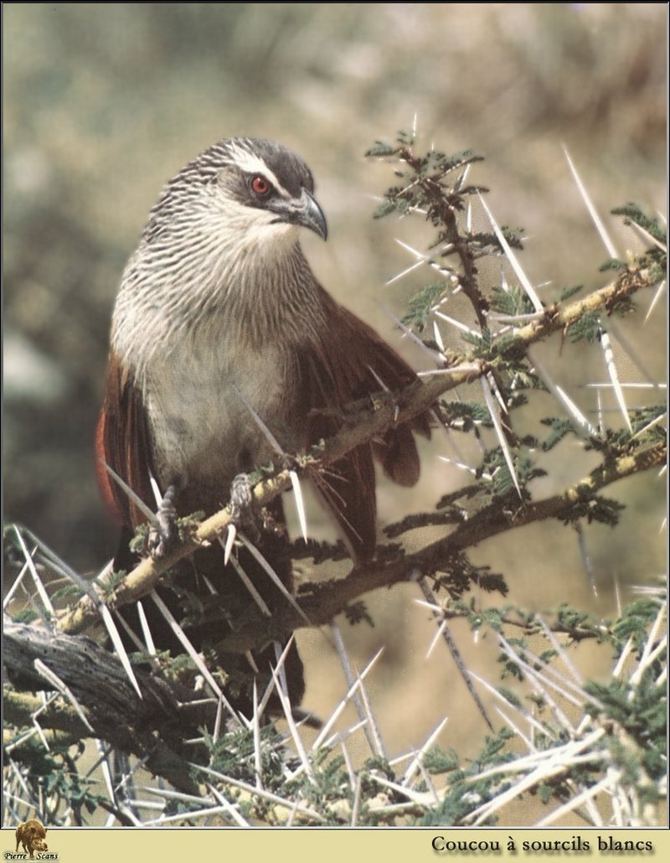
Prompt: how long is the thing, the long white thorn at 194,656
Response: 0.066 m.

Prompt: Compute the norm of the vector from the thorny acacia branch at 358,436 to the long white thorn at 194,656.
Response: 0.110 m.

